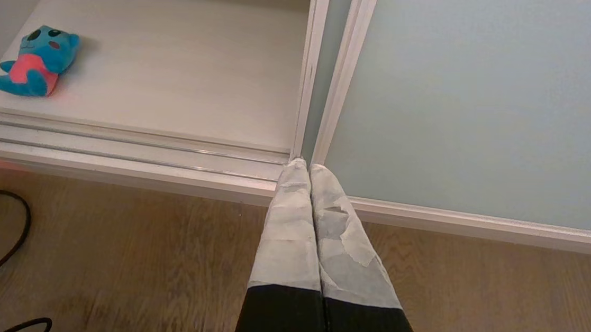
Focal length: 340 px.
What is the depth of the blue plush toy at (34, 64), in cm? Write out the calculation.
Real size: about 16.0 cm
Opposite edges: (14, 93), (59, 30)
Size in pixels = sqrt((59 - 14)^2 + (93 - 30)^2) = 77 px
Depth = focal length * real size / size in pixels = 340 * 16.0 / 77 = 70.6 cm
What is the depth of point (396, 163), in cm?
53.6
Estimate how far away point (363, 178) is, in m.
0.590
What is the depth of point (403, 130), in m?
0.460
